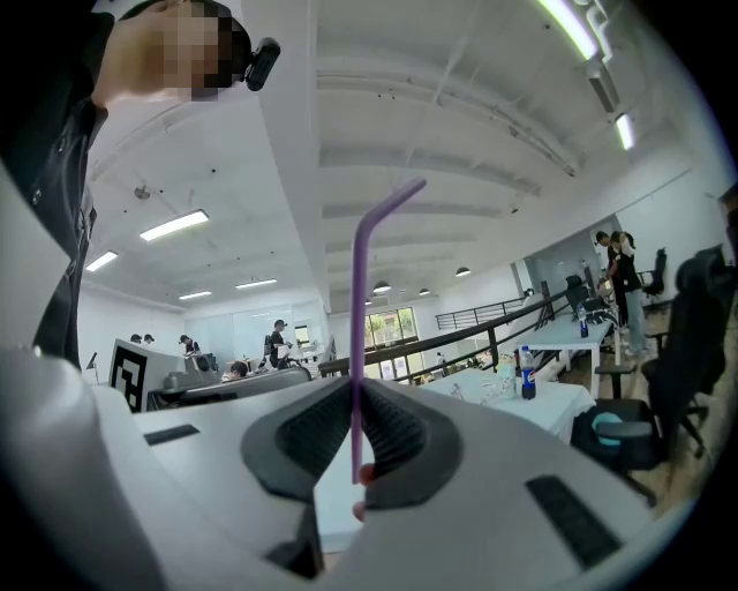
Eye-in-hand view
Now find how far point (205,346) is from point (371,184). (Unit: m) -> approx. 6.369 meters
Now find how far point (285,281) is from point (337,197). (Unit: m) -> approx. 3.386 meters
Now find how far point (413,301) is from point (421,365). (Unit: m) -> approx. 3.558 meters
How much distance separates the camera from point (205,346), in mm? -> approx. 4198 millimeters
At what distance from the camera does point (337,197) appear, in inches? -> approx. 120.4 inches
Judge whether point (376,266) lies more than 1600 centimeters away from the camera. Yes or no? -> no
